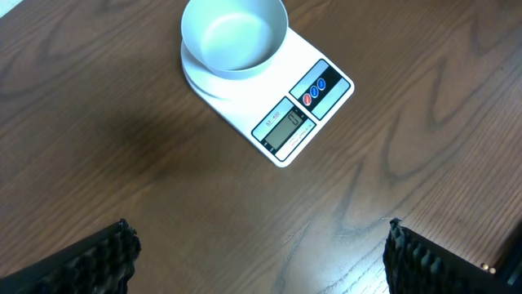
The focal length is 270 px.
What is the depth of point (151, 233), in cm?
32.7
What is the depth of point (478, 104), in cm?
36.6
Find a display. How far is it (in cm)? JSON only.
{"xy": [290, 122], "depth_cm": 34.0}
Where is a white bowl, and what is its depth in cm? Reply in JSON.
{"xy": [234, 29], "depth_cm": 34.0}
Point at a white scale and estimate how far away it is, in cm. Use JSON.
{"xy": [278, 105], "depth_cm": 34.1}
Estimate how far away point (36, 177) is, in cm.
34.2
